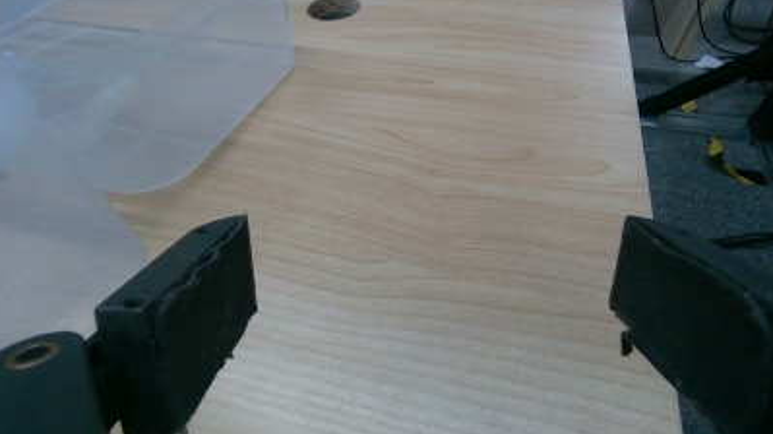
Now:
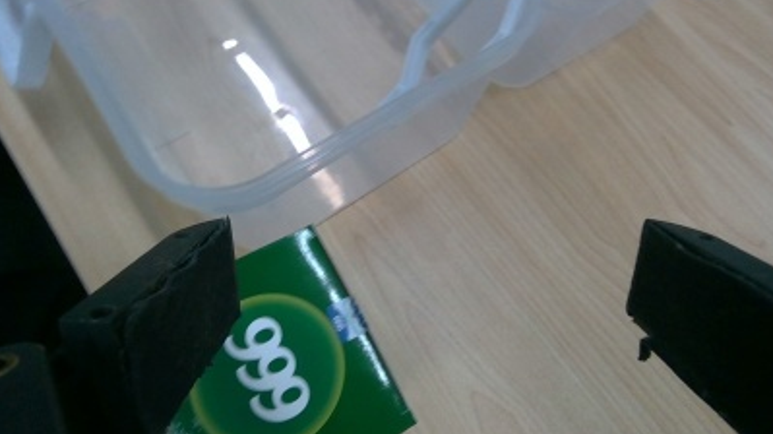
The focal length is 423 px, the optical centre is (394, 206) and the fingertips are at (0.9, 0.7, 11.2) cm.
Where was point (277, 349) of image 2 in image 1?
out of view
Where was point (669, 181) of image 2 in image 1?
[406, 160]
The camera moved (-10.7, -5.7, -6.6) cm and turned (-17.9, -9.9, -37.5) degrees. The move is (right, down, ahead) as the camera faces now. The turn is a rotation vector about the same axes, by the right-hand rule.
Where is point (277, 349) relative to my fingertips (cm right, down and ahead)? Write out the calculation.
Match in image 1: out of view, so can't triangulate
Depth ≈ 15.2 cm
Right of the camera = (x - centre x) * depth / focal length = (277 - 394) * 15.2 / 423 = -4.2 cm
Down from the camera = (y - centre y) * depth / focal length = (349 - 206) * 15.2 / 423 = 5.1 cm
From the fingertips = (right, down, depth) - fingertips = (-4.2, 5.1, 15.2) - (0.9, 0.7, 11.2) = (-5.1, 4.4, 4.0) cm
Is that point where the fingertips would close? no
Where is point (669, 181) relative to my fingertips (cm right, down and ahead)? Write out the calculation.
Match in image 1: (406, 160)
Lens distortion: small
Without the rotation = (406, 160) rotated by (17.9, 9.9, 37.5) degrees = (553, 68)
Shift in x = 553 - 669 = -116 px
Pixels from centre = 553 - 394 = 159 px
Depth = (focal length * move right - pixels from centre * move ahead) / shift = (423 * (-10.7) - 159 * (-6.6)) / (-116) = (-4526.1 - (-1049.4)) / (-116) = -3476.7 / (-116) = 30.0 cm
Right of the camera ≈ 19.7 cm
Down from the camera ≈ -1.8 cm
From the fingertips = (right, down, depth) - fingertips = (19.7, -1.8, 30.0) - (0.9, 0.7, 11.2) = (18.8, -2.5, 18.8) cm
Is that point where the fingertips would close? no
